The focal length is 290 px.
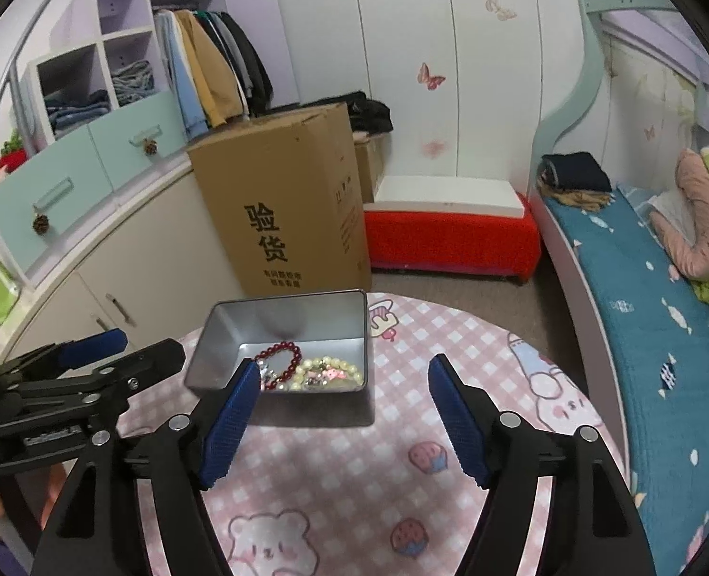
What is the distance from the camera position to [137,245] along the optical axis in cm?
65.2

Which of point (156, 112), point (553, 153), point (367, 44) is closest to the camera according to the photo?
point (156, 112)

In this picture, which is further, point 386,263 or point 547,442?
point 386,263

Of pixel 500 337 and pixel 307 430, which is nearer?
pixel 307 430

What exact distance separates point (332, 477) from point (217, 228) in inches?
38.06

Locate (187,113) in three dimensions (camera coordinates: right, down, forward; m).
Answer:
(-0.574, -0.615, 0.769)

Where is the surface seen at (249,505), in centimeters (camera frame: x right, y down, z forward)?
(-8.2, 17.4, 17.6)

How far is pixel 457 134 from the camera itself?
119.8 cm

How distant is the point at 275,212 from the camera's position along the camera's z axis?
0.846 m

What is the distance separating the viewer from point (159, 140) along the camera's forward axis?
0.736 metres

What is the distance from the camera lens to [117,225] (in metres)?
0.581

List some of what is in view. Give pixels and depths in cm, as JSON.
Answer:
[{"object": "rectangular silver metal tin", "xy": [294, 327], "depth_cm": 28.1}]

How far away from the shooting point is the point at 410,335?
0.943ft

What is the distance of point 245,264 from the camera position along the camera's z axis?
1.043 meters

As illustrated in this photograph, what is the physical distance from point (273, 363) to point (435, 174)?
4.472ft

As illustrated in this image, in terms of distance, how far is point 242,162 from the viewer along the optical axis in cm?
74.0

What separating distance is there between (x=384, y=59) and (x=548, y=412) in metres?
1.399

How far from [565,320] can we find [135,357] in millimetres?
1439
